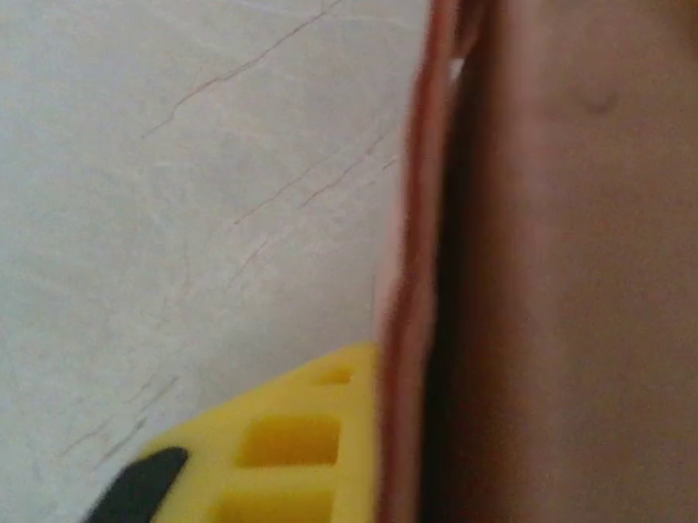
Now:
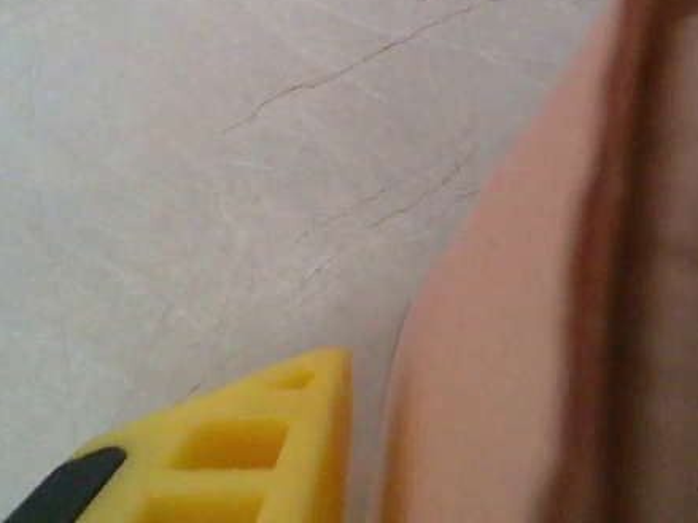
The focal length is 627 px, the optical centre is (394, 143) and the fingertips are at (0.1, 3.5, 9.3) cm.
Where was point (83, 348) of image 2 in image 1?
[28, 365]
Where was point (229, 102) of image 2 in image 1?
[145, 107]
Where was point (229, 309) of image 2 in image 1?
[169, 306]
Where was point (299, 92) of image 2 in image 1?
[214, 87]
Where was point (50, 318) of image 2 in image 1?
out of view
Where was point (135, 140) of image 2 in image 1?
[55, 158]
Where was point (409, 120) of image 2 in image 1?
[328, 97]
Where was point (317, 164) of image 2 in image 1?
[240, 154]
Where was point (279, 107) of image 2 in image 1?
[195, 104]
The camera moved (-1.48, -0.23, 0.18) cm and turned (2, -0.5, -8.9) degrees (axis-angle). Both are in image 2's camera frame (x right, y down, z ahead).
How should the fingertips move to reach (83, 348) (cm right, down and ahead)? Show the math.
Match in image 1: (28, 365)
Lens distortion: small
Without the rotation = (28, 365) rotated by (-2, 0.5, 8.9) degrees = (-1, 329)
Shift in x = -1 - 83 = -84 px
Pixels from centre = -1 - 394 = -395 px
Depth = (focal length * move right - pixels from centre * move ahead) / shift = (627 * (-1.48) - (-395) * 0.18) / (-84) = (-927.96 - (-71.1)) / (-84) = -856.86 / (-84) = 10.2 cm
Right of the camera = (x - centre x) * depth / focal length = (83 - 394) * 10.2 / 627 = -5.1 cm
Down from the camera = (y - centre y) * depth / focal length = (348 - 143) * 10.2 / 627 = 3.3 cm
From the fingertips = (right, down, depth) - fingertips = (-5.1, 3.3, 10.2) - (0.1, 3.5, 9.3) = (-5.2, -0.2, 0.9) cm
Between the fingers? no
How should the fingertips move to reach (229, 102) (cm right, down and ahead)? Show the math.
Match in image 1: (145, 107)
Lens distortion: small
Without the rotation = (145, 107) rotated by (-2, 0.5, 8.9) degrees = (159, 91)
Shift in x = 159 - 229 = -70 px
Pixels from centre = 159 - 394 = -235 px
Depth = (focal length * move right - pixels from centre * move ahead) / shift = (627 * (-1.48) - (-235) * 0.18) / (-70) = (-927.96 - (-42.3)) / (-70) = -885.66 / (-70) = 12.7 cm
Right of the camera = (x - centre x) * depth / focal length = (229 - 394) * 12.7 / 627 = -3.3 cm
Down from the camera = (y - centre y) * depth / focal length = (102 - 143) * 12.7 / 627 = -0.8 cm
From the fingertips = (right, down, depth) - fingertips = (-3.3, -0.8, 12.7) - (0.1, 3.5, 9.3) = (-3.4, -4.3, 3.4) cm
Between the fingers? no
